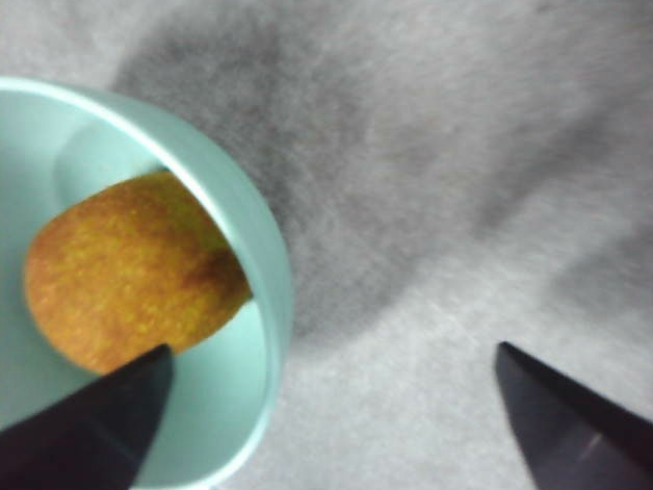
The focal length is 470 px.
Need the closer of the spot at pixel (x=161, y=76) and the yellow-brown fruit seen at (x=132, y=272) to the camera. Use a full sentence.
In this photo, of the spot at pixel (x=161, y=76) and the yellow-brown fruit seen at (x=132, y=272), the one closer to the camera is the yellow-brown fruit seen at (x=132, y=272).

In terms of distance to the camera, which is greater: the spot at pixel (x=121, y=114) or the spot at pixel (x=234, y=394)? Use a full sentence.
Between the spot at pixel (x=121, y=114) and the spot at pixel (x=234, y=394), the object deeper in the scene is the spot at pixel (x=234, y=394).

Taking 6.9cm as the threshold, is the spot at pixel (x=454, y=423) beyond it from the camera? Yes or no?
yes

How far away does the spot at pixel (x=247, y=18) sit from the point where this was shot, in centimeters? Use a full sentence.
Seen from the camera, the spot at pixel (x=247, y=18) lies at a depth of 13.7cm.

